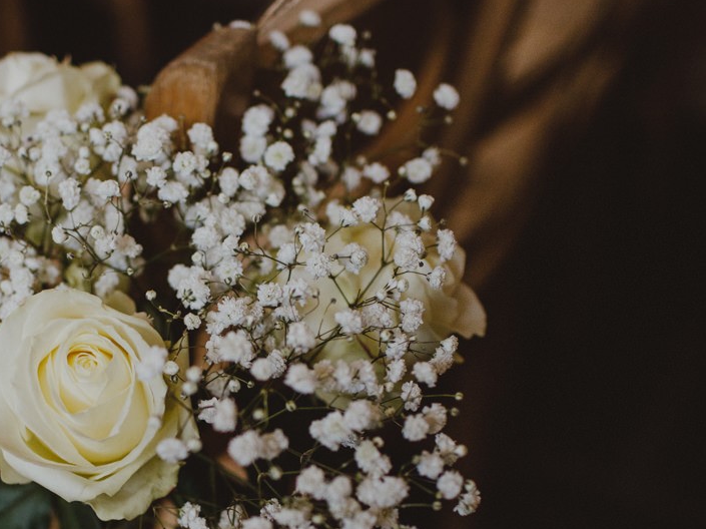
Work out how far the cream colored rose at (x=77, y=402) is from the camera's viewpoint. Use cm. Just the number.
63.6
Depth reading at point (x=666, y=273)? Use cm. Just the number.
167.4
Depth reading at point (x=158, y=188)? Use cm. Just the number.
66.1
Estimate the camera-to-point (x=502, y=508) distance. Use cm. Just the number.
140.3
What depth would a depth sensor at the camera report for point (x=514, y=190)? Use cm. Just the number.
109.0
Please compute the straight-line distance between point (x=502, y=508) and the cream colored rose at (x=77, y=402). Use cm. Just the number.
82.3
